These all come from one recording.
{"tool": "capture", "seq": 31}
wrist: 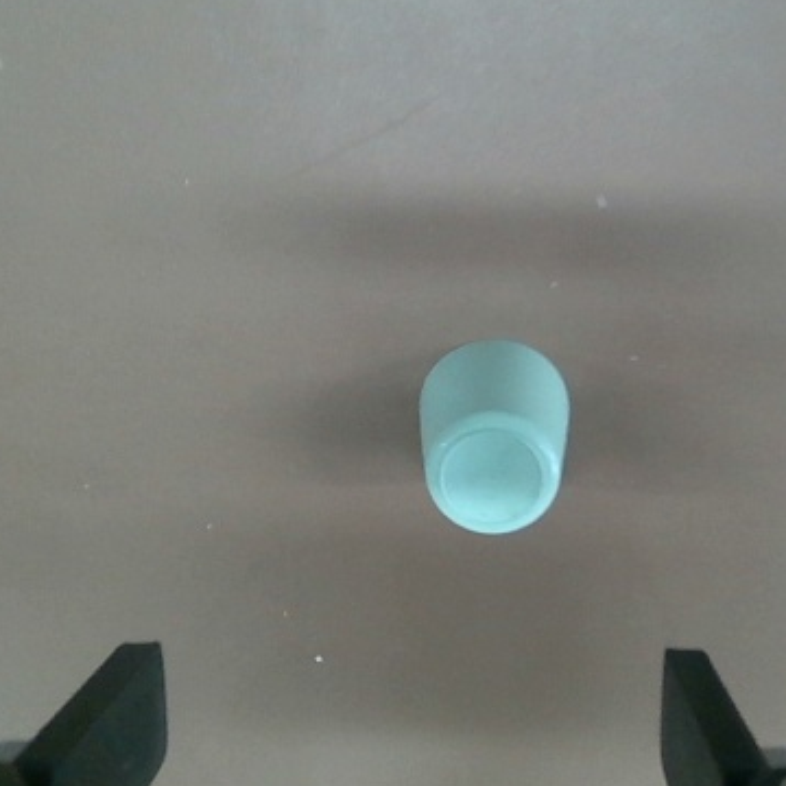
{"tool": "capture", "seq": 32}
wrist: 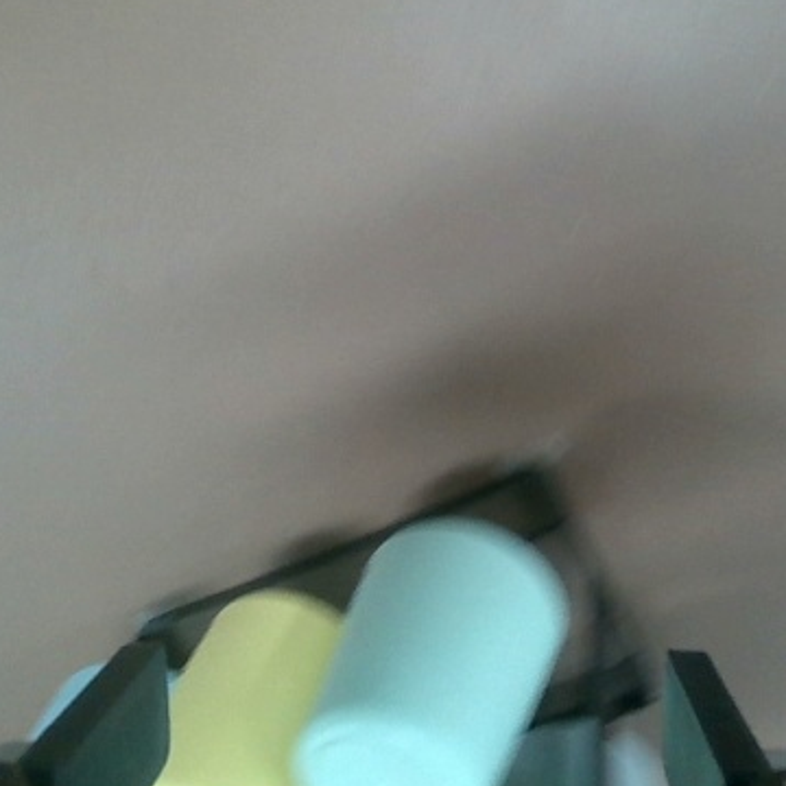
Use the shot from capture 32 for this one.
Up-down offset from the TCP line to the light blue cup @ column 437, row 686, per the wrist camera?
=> down by 5 centimetres
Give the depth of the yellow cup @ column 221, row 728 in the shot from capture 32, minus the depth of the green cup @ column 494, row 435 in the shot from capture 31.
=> -7 centimetres
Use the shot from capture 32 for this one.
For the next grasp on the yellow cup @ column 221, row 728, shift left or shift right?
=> left
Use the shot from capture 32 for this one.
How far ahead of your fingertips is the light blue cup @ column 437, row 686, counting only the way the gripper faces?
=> 8 centimetres
